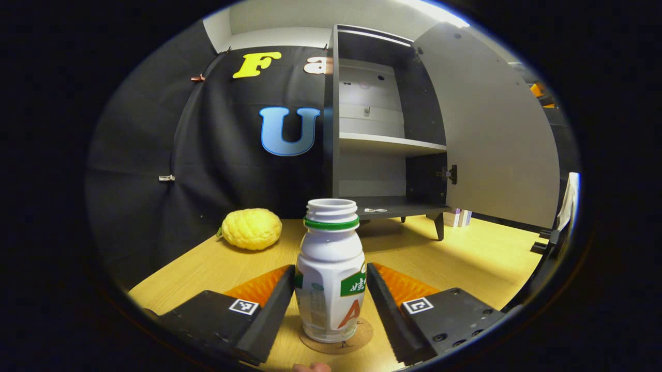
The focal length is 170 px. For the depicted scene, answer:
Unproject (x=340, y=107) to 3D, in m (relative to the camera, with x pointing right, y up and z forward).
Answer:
(0.044, 0.389, 0.624)

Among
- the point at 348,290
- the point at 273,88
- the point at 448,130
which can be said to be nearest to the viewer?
the point at 348,290

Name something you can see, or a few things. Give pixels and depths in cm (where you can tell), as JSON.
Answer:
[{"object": "wooden table", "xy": [465, 258]}, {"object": "cabinet", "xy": [382, 129], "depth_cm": 65.4}, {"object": "round coaster", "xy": [362, 333]}, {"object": "yellow bumpy fruit", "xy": [251, 229], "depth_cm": 41.0}, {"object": "bottle", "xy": [331, 274], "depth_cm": 9.7}]

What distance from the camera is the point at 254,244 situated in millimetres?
408

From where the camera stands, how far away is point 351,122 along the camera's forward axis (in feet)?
2.086

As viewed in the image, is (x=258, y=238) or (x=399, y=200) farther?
(x=399, y=200)

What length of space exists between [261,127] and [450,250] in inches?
38.74

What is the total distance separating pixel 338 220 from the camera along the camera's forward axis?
0.347 feet

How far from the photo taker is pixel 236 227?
40.4 centimetres

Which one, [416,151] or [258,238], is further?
[416,151]

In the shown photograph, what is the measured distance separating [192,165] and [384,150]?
93.0cm

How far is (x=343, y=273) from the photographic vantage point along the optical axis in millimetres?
99

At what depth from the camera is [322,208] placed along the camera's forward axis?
10.7 cm

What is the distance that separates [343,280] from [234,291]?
0.259ft

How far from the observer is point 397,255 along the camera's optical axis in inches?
15.56

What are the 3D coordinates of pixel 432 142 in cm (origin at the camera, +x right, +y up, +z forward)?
(36.3, 18.5, 48.2)

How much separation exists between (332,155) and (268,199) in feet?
1.841

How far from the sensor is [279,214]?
0.819 metres
